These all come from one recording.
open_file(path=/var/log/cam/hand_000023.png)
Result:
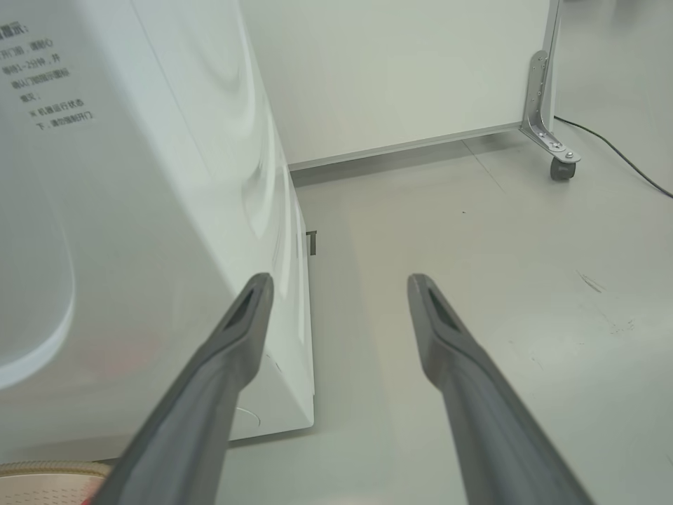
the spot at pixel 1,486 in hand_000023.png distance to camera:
32cm
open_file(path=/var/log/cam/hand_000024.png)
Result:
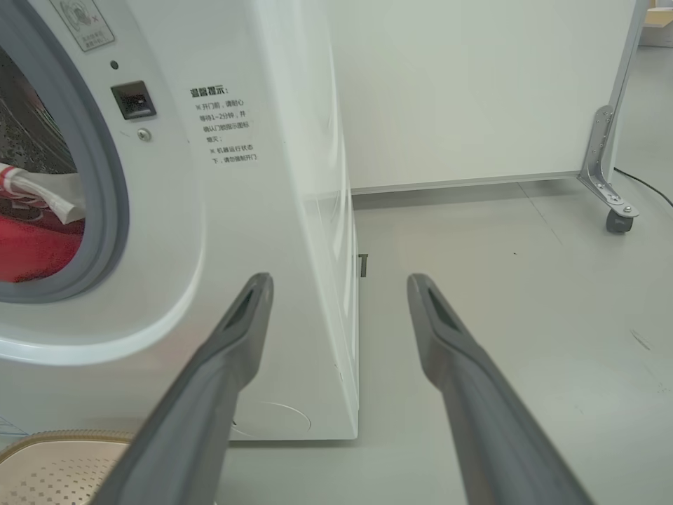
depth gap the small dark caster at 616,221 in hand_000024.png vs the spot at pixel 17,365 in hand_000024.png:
38cm
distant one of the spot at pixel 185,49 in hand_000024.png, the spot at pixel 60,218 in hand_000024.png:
the spot at pixel 60,218 in hand_000024.png
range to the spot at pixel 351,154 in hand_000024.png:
86cm
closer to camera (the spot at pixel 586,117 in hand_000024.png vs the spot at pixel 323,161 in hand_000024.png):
the spot at pixel 323,161 in hand_000024.png
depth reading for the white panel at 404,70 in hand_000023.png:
75cm
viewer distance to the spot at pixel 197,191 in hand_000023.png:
22cm
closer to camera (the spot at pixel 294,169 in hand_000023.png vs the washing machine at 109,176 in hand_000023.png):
the washing machine at 109,176 in hand_000023.png
